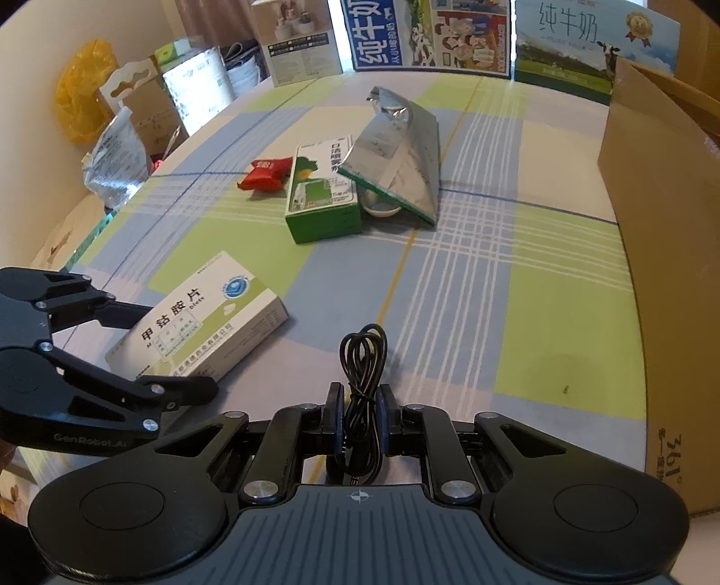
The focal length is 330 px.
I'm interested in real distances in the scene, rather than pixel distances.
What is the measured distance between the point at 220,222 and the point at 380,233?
161 mm

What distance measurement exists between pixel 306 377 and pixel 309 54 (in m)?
0.575

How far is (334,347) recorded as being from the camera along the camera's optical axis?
20.4cm

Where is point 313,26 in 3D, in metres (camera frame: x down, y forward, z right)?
(-0.494, 0.425, -0.077)

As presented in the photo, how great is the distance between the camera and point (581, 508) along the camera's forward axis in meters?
0.044

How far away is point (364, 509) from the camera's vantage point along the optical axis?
0.052 meters

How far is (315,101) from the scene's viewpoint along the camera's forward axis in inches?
17.48

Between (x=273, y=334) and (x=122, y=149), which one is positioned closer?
(x=273, y=334)

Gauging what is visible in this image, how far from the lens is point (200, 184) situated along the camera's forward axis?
1.179ft

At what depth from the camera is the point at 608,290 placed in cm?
19.3

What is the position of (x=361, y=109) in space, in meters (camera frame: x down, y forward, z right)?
(-0.274, 0.399, 0.003)

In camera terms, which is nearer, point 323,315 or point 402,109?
point 323,315

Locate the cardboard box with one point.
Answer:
[666, 252]

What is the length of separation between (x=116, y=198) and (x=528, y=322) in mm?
1201

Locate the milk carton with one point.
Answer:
(594, 45)

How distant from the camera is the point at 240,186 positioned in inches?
12.02

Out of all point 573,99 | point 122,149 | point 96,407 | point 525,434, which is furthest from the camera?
point 122,149

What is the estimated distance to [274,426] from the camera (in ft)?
0.282

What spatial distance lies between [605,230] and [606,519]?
10.52 inches
